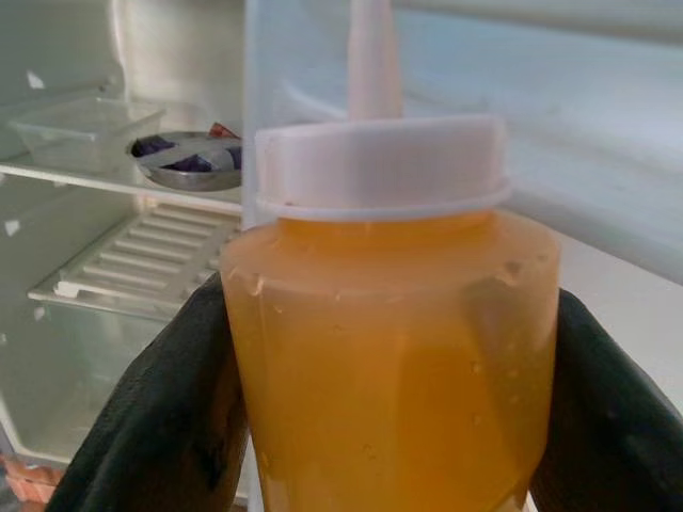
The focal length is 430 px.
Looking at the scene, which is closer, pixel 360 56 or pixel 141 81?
pixel 360 56

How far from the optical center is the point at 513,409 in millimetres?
62

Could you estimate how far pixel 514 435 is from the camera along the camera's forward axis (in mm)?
63

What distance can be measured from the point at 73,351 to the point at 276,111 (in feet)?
2.002

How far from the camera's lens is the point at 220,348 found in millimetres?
65

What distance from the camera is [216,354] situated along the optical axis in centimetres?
6.3

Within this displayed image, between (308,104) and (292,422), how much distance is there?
13.2 cm

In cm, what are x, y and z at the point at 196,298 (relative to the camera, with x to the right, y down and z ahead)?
(-2.4, 0.8, 7.2)

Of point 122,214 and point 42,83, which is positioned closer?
point 42,83

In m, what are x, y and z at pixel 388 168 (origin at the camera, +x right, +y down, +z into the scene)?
(0.006, -0.011, 0.057)

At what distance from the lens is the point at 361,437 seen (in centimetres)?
6.1

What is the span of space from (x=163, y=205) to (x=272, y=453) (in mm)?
737

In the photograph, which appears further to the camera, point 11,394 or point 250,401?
point 11,394

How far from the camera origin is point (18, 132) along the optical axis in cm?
46.9

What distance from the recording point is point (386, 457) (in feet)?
0.200

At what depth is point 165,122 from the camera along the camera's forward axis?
66.2cm

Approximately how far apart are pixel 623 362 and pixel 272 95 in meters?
0.146
